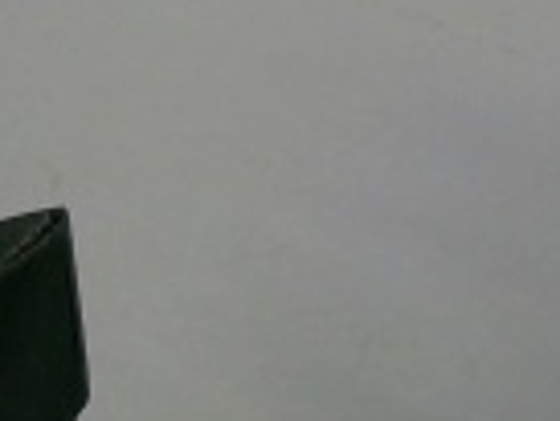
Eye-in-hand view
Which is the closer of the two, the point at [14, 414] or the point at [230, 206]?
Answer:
the point at [14, 414]
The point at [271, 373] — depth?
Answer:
153 millimeters
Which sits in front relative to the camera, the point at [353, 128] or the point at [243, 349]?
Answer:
the point at [243, 349]
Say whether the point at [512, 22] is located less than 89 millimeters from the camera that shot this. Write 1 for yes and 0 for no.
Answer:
0
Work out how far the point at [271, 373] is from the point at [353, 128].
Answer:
58 millimeters
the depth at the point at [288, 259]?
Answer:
168 millimeters
